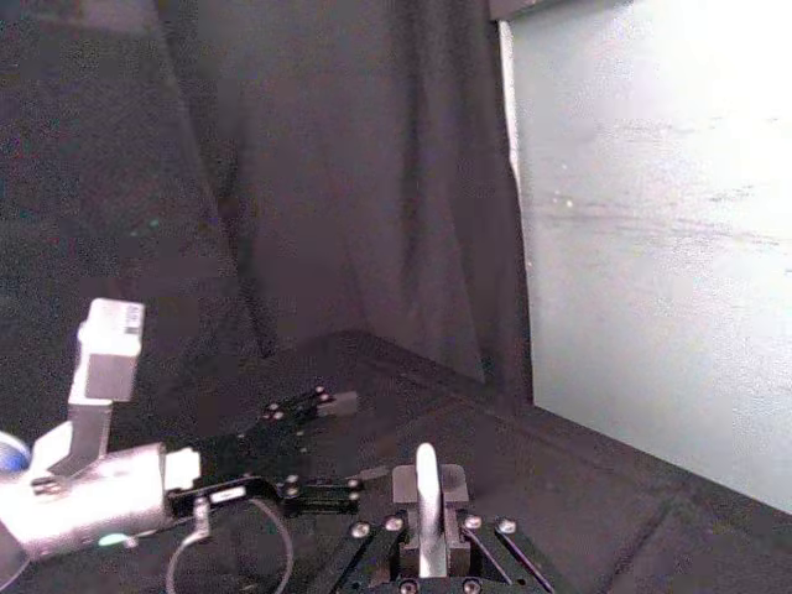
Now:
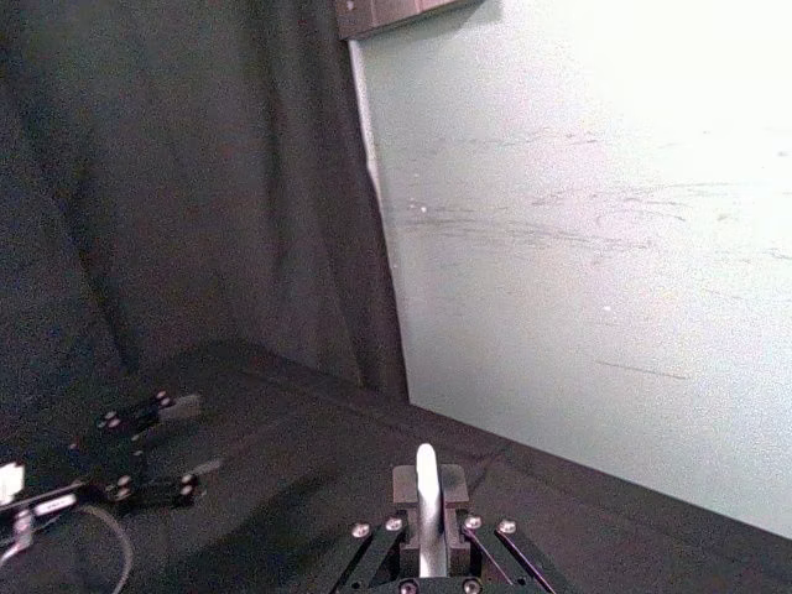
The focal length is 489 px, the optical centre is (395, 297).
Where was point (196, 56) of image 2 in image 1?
[344, 44]
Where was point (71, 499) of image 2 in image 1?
[241, 490]
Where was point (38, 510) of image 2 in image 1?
[213, 498]
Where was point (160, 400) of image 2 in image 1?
[319, 394]
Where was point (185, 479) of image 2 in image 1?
[350, 484]
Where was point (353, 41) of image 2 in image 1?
[504, 22]
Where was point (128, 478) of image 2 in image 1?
[296, 476]
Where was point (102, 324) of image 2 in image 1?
[243, 308]
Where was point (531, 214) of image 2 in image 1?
[705, 212]
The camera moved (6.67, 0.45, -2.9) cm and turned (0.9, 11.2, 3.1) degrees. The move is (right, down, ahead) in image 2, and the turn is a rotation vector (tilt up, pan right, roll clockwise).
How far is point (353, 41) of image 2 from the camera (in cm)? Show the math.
In image 1: (504, 22)
Lens distortion: small
Corrected for the turn = (504, 22) rotated by (-0.9, -11.2, -3.1) degrees = (392, 35)
Parallax in x = 392 − 353 = 39 px
Pixels from centre = 392 − 395 = -3 px
Depth = (focal length × move right − pixels from centre × move ahead) / parallax = (489 × 6.67 − (-3) × (-2.9)) / 39 = (3261.63 − 8.7) / 39 = 3252.93 / 39 = 83.4 cm
